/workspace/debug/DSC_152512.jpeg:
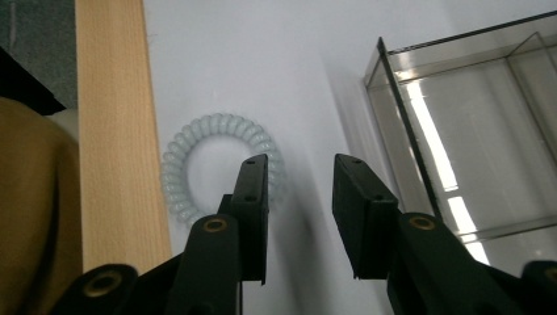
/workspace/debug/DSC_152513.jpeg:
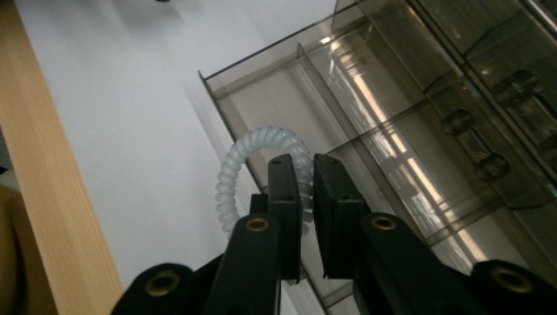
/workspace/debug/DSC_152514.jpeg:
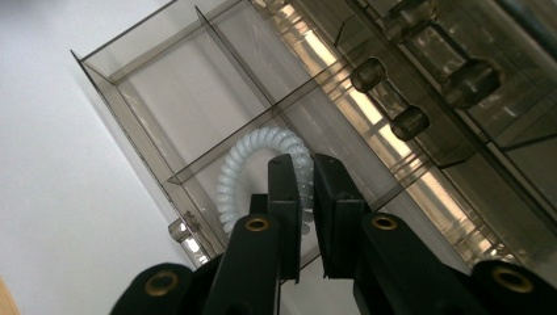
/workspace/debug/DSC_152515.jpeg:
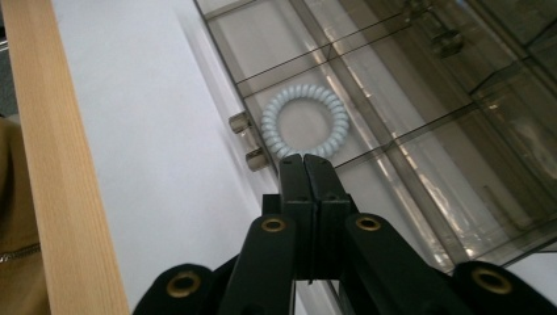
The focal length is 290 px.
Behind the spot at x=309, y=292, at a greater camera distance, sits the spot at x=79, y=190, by 40 millimetres.
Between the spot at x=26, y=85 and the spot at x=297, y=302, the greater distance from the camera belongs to the spot at x=26, y=85.
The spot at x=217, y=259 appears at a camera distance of 156 millimetres.
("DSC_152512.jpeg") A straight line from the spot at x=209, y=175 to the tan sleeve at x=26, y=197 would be 132 millimetres long.
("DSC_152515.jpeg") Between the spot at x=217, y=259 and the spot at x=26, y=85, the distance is 205 millimetres.
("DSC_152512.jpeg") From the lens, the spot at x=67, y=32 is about 903 millimetres away.
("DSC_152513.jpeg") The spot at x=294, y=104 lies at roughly 192 millimetres from the camera.
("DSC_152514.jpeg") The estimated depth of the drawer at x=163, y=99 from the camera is 164 millimetres.
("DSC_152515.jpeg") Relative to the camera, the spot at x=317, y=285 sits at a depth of 150 millimetres.
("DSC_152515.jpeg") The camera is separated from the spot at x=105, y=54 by 201 millimetres.
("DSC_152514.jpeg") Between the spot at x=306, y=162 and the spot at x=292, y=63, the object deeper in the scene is the spot at x=292, y=63.
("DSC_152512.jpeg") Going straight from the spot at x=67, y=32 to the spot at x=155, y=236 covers 1072 millimetres.
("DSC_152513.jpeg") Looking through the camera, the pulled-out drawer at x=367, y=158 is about 183 millimetres away.
